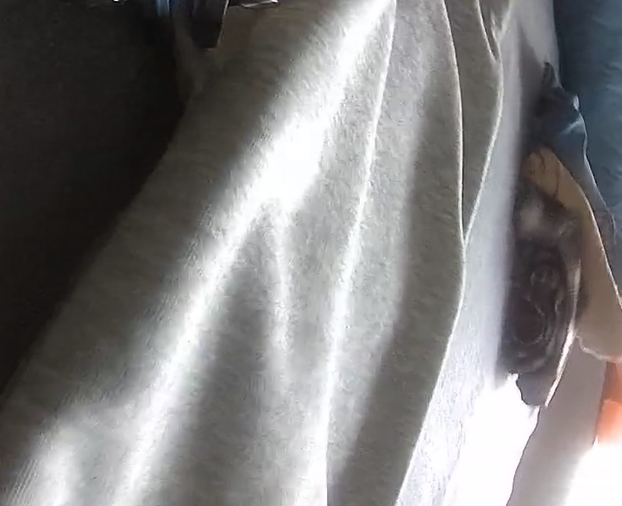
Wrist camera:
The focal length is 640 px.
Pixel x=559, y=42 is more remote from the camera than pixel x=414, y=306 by 61.1 cm.
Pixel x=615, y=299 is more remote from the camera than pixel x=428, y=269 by 32.9 cm.
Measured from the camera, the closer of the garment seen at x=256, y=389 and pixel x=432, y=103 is the garment seen at x=256, y=389.
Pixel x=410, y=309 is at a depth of 27.7 cm.
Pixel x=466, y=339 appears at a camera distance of 42.8 cm.
